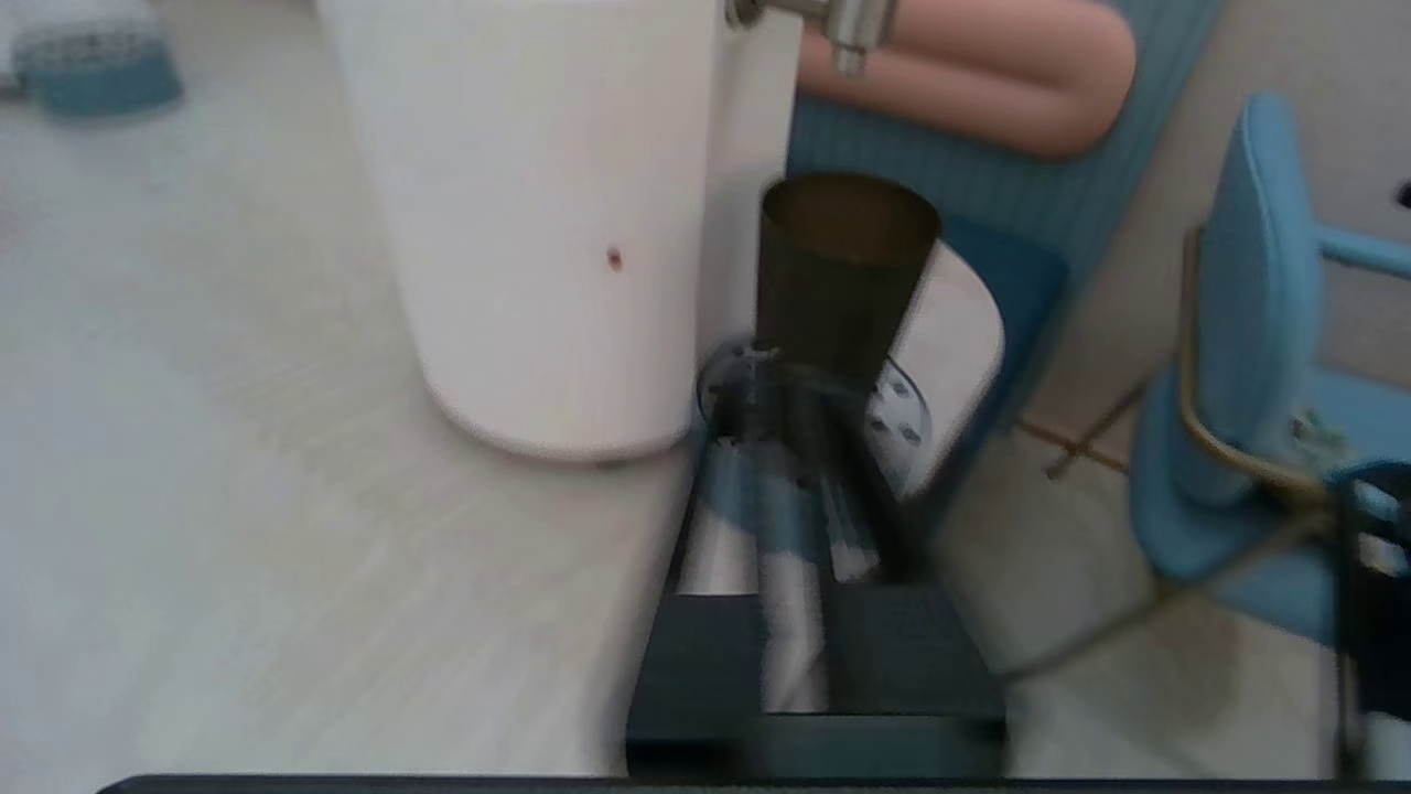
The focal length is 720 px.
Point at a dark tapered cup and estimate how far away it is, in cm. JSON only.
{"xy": [843, 277], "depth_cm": 27.5}
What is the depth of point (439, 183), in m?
0.289
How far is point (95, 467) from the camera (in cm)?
38.0
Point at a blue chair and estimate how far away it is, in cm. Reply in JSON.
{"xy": [1246, 332], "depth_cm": 65.8}
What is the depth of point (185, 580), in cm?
32.8
